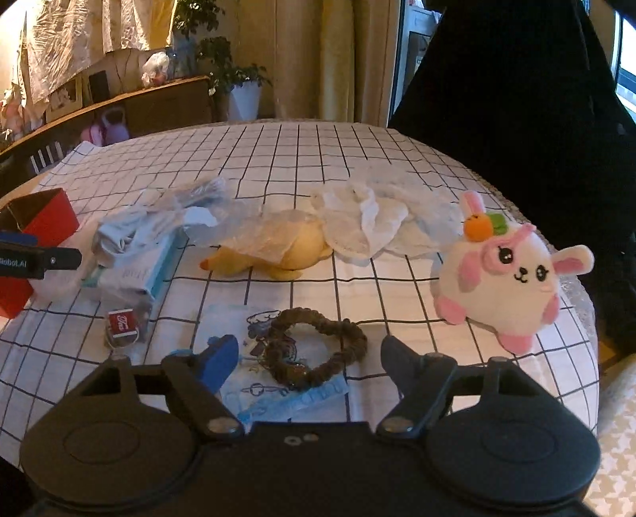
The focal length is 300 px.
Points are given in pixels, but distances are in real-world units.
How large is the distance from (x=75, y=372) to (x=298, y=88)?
1.768 m

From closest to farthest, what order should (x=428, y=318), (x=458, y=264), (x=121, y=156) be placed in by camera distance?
(x=458, y=264) → (x=428, y=318) → (x=121, y=156)

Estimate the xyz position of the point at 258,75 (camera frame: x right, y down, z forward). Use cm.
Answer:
(-32.1, -117.1, 147.5)

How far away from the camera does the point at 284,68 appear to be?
1433 mm

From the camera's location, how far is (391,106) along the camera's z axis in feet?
4.699

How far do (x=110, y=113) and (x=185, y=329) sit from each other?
1.817 m

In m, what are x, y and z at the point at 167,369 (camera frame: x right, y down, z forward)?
(-0.044, 0.029, 0.079)

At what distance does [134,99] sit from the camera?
126.3 centimetres

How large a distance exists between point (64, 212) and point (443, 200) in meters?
0.479

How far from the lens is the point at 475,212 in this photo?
0.203 meters

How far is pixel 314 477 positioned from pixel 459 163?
0.584 metres

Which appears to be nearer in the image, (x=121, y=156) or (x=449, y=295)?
(x=449, y=295)

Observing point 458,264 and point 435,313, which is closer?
point 458,264

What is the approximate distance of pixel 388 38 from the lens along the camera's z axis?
1.150m

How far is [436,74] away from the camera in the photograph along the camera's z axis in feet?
1.869

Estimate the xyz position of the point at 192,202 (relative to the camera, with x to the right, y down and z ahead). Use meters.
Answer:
(-0.139, -0.081, 0.319)

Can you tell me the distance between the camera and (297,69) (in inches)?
55.96

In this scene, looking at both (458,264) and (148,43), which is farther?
(148,43)

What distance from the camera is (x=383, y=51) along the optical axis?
1.208 m

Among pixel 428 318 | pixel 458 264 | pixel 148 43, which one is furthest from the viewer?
pixel 148 43

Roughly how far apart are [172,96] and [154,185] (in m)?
1.400

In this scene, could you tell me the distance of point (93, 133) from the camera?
128.5 cm

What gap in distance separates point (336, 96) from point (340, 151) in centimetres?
121.2
